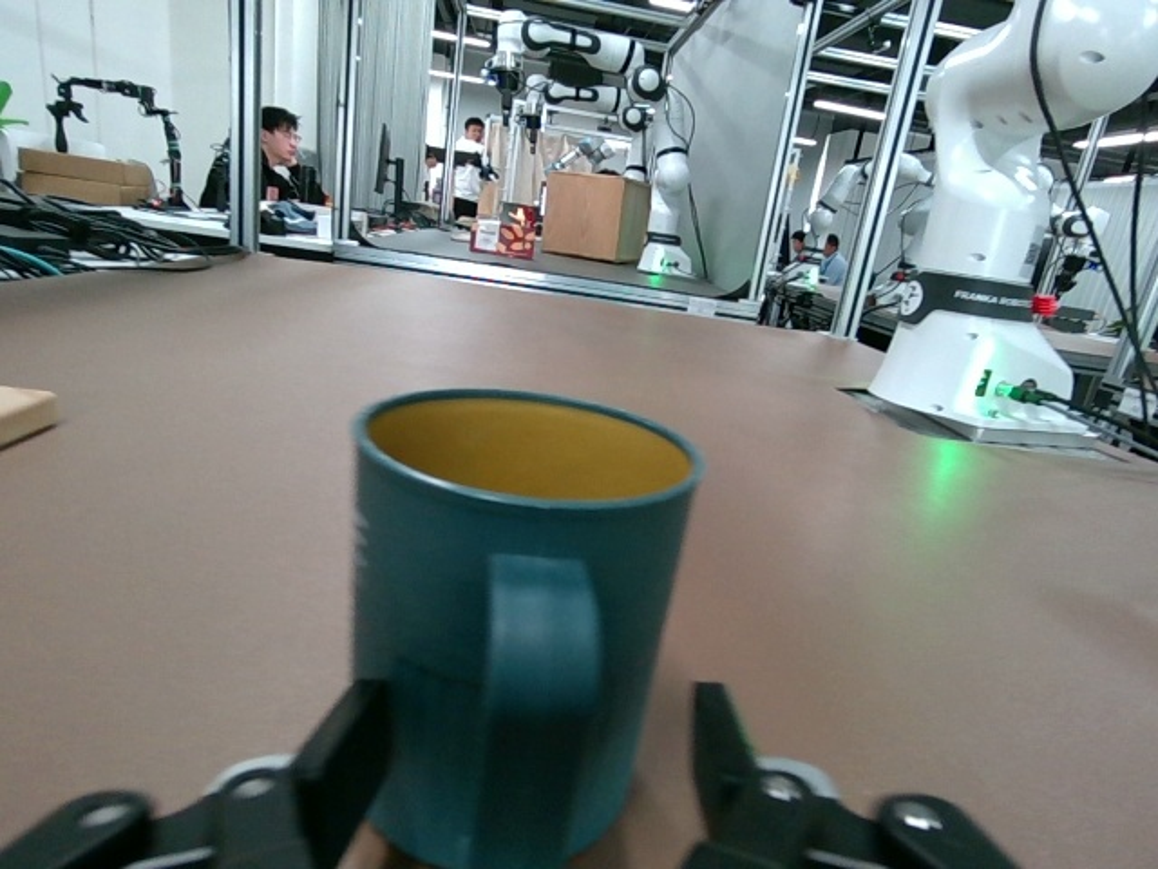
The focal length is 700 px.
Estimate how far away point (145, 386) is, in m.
0.456
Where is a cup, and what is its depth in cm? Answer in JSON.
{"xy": [523, 545], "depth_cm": 12.1}
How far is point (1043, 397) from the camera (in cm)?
67.8
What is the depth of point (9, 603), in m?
0.224
